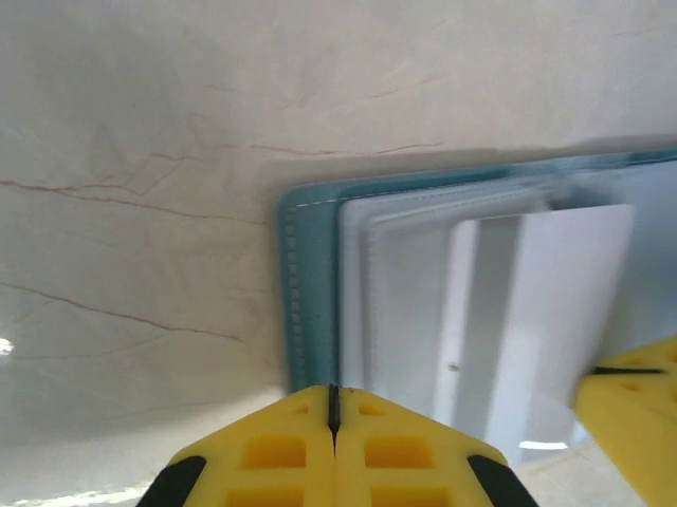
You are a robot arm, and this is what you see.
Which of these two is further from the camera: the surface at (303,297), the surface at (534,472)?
the surface at (534,472)

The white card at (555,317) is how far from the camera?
118mm

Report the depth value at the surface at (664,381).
112mm

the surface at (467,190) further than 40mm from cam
yes

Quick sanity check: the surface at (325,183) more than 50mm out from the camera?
yes

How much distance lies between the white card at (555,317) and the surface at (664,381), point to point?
32mm

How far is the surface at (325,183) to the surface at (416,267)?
31mm

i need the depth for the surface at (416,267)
100mm

